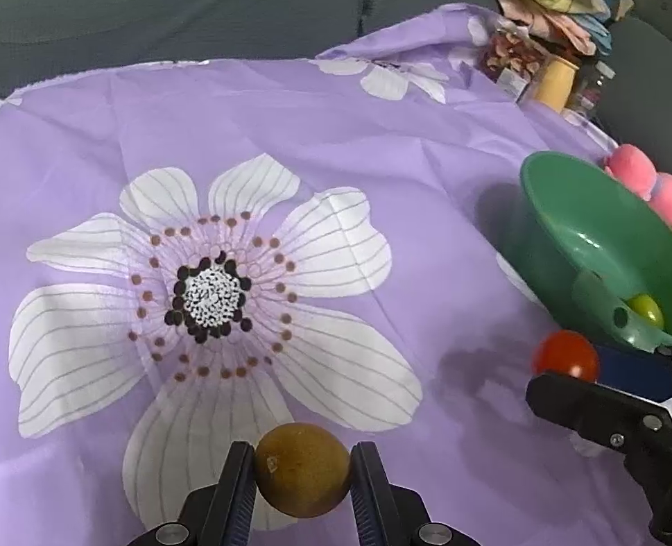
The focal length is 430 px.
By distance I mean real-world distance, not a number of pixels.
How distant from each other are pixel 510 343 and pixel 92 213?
273 millimetres

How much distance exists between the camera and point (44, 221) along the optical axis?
0.240m

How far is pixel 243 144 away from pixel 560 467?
31.8 cm

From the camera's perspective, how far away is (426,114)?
46.1cm

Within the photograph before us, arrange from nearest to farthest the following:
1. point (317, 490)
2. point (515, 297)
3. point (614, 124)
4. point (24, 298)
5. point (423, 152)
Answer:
point (317, 490)
point (24, 298)
point (515, 297)
point (423, 152)
point (614, 124)

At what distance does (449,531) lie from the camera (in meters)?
0.071

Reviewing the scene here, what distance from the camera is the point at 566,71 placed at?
678mm

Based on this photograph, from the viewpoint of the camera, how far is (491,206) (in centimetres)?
37.3

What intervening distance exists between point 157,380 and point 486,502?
7.04 inches

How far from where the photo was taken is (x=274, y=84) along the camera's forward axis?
44.3 centimetres

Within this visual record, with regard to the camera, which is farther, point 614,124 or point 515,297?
point 614,124

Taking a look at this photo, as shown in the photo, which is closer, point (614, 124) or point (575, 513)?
point (575, 513)

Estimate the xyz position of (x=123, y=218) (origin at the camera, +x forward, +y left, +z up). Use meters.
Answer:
(0.228, 0.123, 0.035)

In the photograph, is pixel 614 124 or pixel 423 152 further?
pixel 614 124

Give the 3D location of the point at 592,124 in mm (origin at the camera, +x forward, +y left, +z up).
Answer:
(723, -519, 322)

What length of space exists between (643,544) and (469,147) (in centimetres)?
38.0

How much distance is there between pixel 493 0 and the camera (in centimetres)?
63.6

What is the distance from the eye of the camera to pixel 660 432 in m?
0.094

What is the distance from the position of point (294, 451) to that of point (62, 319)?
0.150m

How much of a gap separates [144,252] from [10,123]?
0.870 feet

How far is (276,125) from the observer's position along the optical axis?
0.379 m

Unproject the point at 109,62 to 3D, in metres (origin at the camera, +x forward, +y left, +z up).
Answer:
(0.440, 0.274, 0.280)

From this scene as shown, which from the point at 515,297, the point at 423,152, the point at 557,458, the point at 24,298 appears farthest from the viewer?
the point at 423,152
